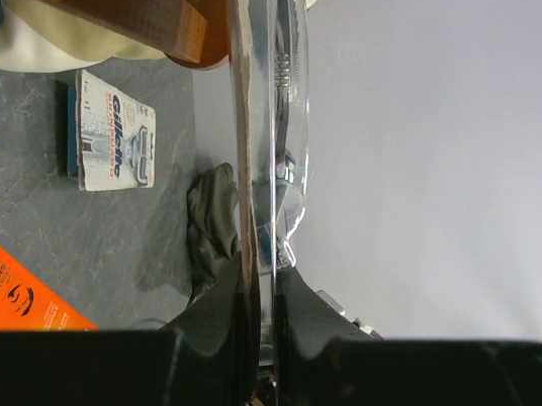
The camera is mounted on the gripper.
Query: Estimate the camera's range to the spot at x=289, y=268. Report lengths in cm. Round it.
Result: 12
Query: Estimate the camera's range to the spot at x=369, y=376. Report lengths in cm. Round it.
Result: 3
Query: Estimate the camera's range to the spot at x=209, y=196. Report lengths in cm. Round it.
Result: 81
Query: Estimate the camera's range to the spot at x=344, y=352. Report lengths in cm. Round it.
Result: 3
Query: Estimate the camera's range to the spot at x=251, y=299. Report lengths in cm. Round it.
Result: 10
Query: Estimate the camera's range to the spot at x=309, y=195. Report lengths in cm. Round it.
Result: 93
